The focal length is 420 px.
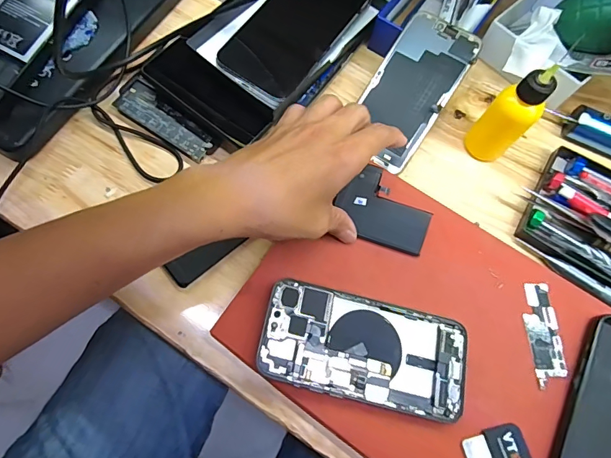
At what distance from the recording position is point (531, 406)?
0.319m

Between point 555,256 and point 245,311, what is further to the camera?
point 555,256

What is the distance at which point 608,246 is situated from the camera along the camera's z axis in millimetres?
360

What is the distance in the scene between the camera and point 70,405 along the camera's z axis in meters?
0.394

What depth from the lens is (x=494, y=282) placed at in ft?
1.125

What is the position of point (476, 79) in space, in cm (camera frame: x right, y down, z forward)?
(16.8, -15.1, 42.1)

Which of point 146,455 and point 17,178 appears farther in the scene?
point 146,455

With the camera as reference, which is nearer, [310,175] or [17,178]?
[310,175]

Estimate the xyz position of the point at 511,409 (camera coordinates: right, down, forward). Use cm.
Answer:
(14.2, 12.4, 31.6)

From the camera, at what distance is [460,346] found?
31.9 cm

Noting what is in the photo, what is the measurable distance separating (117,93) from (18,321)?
0.727 feet

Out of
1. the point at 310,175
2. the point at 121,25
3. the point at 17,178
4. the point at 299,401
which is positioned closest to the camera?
the point at 310,175

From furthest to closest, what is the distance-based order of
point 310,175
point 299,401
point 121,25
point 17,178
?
point 121,25
point 17,178
point 299,401
point 310,175

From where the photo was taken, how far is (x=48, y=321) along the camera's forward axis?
24.5cm

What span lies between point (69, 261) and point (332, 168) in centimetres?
16.3

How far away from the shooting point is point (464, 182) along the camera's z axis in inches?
15.11

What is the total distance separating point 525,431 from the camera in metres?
0.312

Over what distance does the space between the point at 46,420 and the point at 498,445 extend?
15.34 inches

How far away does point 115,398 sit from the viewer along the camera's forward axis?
0.386m

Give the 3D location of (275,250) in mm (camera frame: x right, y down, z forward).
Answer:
(-25, 16, 335)

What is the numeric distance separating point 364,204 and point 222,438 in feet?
2.665

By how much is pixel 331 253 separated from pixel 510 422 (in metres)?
0.167

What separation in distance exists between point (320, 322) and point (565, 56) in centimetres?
32.5
